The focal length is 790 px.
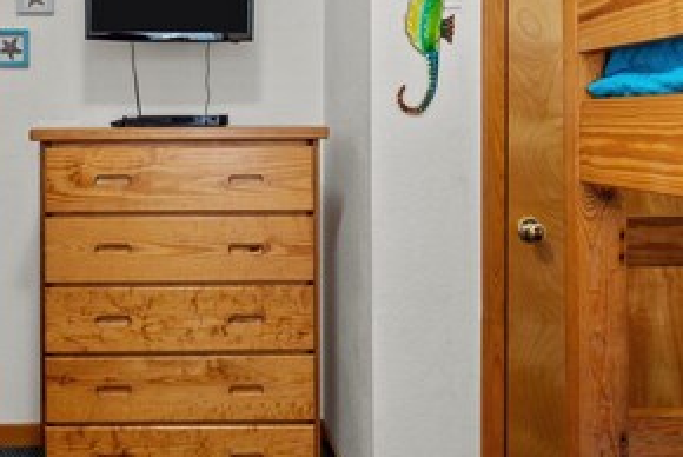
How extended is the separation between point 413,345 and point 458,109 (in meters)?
0.63

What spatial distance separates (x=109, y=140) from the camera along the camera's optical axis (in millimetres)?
2053

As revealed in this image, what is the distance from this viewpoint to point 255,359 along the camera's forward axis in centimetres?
220

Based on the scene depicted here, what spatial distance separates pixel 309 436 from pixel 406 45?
3.59 feet

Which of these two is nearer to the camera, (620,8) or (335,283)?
(620,8)

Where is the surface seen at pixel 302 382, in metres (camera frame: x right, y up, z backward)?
(-0.12, -0.42, -2.23)

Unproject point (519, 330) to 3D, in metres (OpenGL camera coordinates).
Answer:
(0.45, -0.26, -2.23)

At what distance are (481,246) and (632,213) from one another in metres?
0.42

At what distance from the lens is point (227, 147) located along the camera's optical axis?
2.11m

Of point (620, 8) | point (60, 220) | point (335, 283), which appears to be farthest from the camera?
point (335, 283)

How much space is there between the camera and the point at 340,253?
2571mm

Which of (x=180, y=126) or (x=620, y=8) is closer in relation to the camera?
(x=620, y=8)

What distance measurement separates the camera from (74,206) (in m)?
2.06

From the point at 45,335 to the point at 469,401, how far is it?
1.15m

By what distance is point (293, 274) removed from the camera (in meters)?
2.19

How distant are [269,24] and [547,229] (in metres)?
1.20

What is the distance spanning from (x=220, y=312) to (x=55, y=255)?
0.48 metres

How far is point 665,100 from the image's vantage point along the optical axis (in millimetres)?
1130

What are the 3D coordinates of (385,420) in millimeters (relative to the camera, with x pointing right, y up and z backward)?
(101, -499, -2192)

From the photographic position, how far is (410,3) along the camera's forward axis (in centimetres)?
208

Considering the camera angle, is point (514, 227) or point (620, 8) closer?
point (620, 8)

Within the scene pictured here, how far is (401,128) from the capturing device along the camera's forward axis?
2.12 meters

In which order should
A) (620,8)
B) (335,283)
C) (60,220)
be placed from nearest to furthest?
(620,8) → (60,220) → (335,283)
